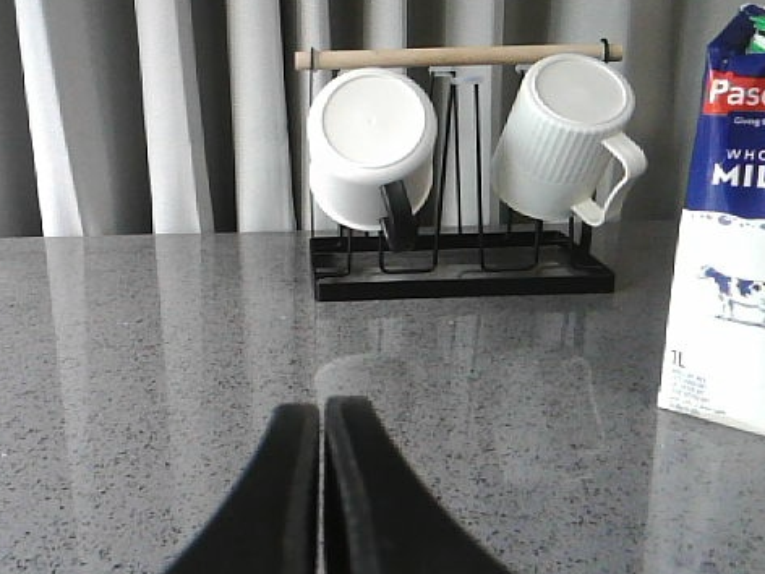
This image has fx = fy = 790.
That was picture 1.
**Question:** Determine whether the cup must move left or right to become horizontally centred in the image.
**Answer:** left

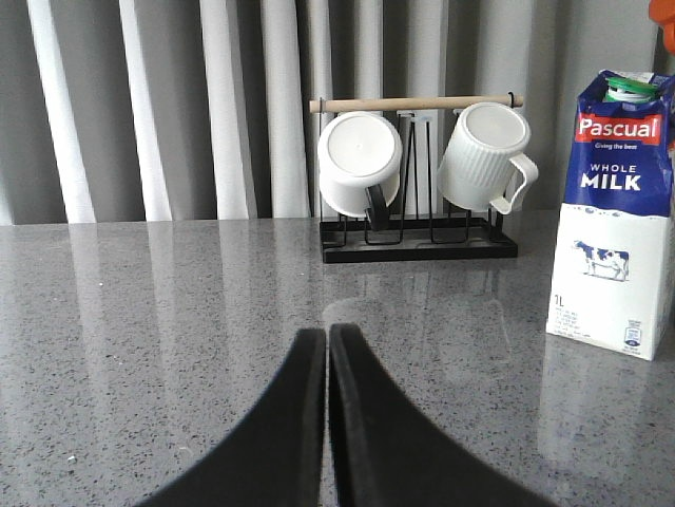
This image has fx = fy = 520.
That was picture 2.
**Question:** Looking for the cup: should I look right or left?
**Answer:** right

